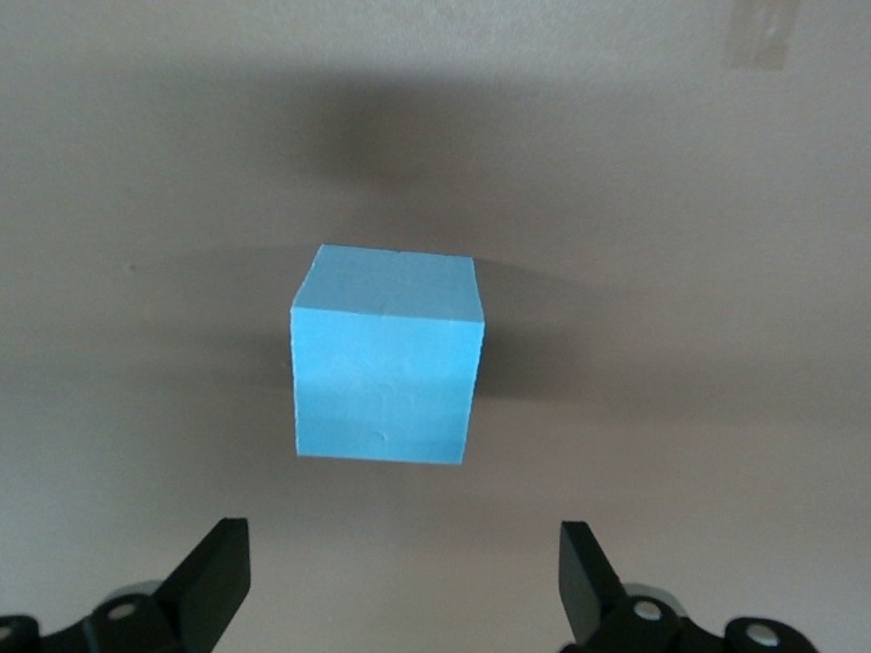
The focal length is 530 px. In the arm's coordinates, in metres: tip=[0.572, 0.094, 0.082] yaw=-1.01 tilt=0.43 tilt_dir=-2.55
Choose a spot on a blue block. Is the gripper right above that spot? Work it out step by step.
Blue block: at (385, 323)
Spot straight below the gripper: (409, 456)
Gap right in the image ~ -0.005 m
Gap up in the image ~ 0.054 m
Image right, in the arm's axes = (cos(yaw), sin(yaw)) = (cos(-1.01), sin(-1.01)) = (0.532, -0.847)
Image up, in the arm's axes = (-sin(yaw), cos(yaw)) = (0.847, 0.532)
Move = gap right * image right + gap up * image up = -0.005 * (0.532, -0.847) + 0.054 * (0.847, 0.532) = (0.043, 0.033) m
Target = tip + move = (0.572, 0.094) + (0.043, 0.033) = (0.615, 0.127) m
Distance to move = sqrt(0.043**2 + 0.033**2) = 0.054 m
Lined up (within 0.02 m)? 0.054 >= 0.02, so no
